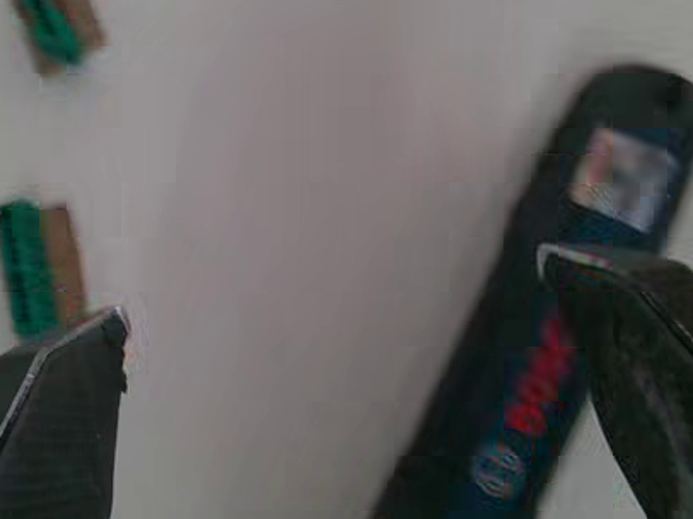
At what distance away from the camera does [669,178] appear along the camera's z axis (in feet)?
0.551

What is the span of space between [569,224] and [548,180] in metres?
0.015

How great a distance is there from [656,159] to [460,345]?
0.066m

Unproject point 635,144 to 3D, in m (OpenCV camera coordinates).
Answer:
(0.070, -0.028, 0.169)

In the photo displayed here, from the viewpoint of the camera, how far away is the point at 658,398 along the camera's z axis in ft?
0.251

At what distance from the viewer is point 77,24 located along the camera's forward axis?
21.1 cm

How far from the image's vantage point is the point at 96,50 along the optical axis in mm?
212

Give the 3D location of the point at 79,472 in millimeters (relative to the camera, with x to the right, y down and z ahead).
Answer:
(-32, 25, 77)

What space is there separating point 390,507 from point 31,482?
0.394 feet

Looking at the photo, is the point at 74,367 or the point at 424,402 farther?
the point at 424,402

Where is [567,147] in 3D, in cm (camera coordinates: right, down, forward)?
(5.7, -2.9, 17.8)

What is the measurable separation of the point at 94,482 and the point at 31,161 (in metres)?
0.159

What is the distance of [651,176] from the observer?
16.7 cm

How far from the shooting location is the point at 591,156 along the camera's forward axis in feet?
0.565

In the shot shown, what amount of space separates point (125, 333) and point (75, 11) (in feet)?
0.503

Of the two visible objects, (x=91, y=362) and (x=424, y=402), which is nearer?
(x=91, y=362)

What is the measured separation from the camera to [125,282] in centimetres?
20.1

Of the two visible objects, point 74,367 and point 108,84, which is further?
point 108,84

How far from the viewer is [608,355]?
8.9 cm

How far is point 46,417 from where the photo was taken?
2.78 inches

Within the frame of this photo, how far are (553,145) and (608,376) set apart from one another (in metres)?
0.106
